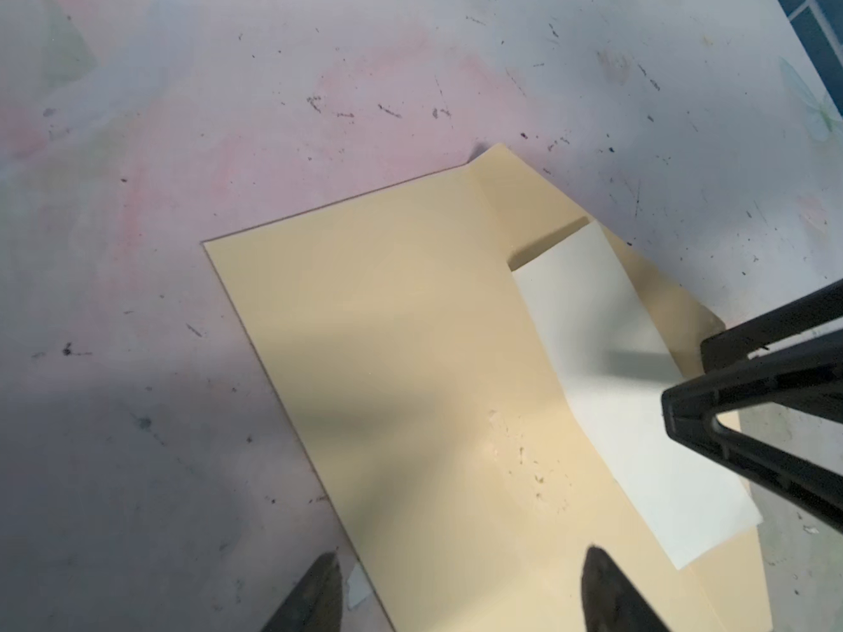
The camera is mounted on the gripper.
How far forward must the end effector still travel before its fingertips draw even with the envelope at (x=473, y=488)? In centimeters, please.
Something like 5 cm.
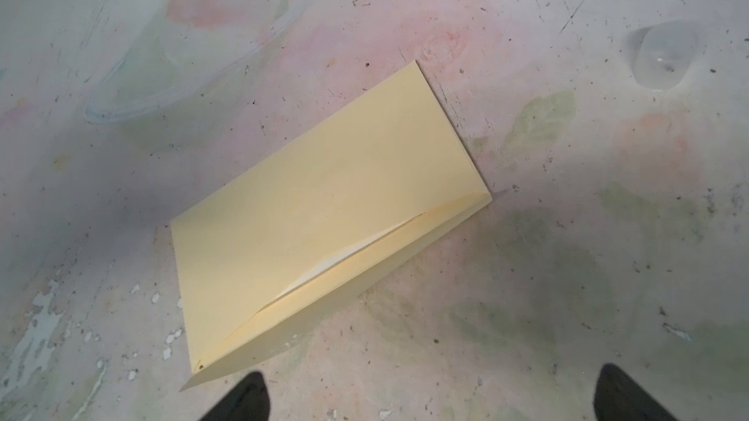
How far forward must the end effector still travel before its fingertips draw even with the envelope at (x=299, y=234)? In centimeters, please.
Something like 14 cm.
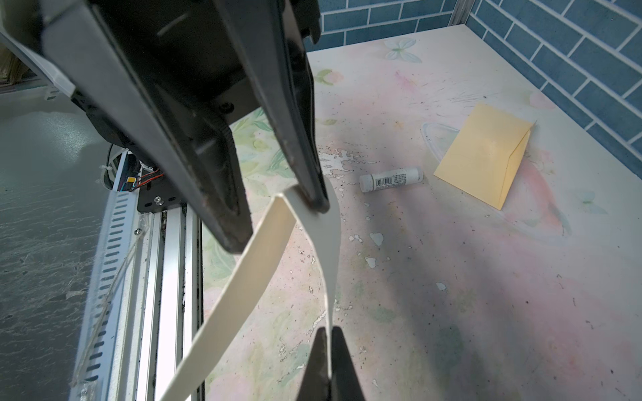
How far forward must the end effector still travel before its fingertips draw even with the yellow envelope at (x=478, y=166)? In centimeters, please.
Something like 32 cm.
